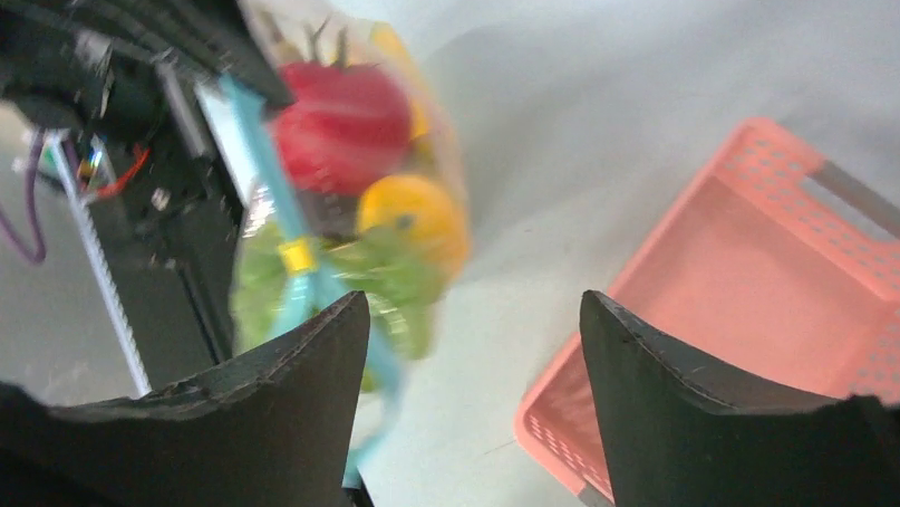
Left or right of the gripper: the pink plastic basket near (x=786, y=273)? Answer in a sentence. Horizontally, the pink plastic basket near (x=786, y=273) is offset from the gripper to the right.
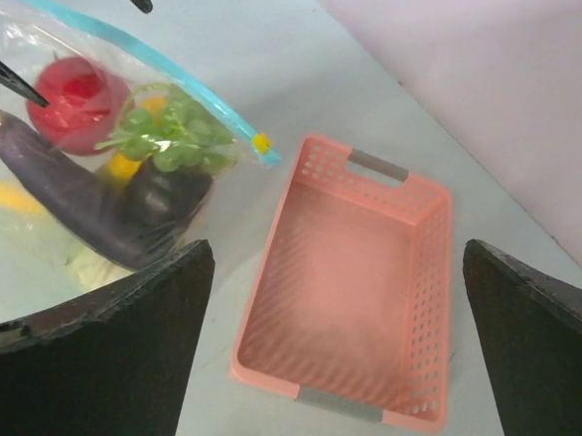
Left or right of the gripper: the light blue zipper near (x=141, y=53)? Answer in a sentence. Horizontally, the light blue zipper near (x=141, y=53) is offset from the gripper to the left.
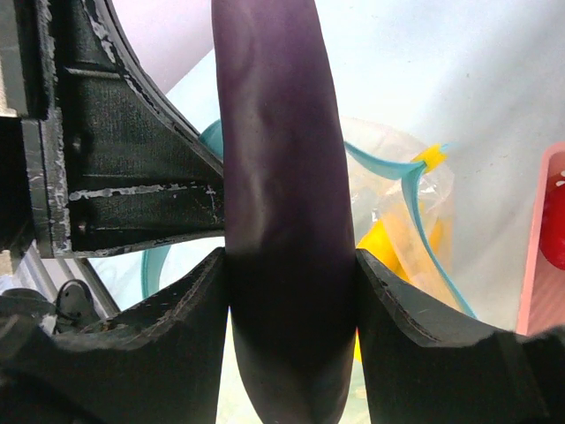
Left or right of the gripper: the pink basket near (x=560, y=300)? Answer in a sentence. Horizontally, the pink basket near (x=560, y=300) is offset from the gripper to the right.
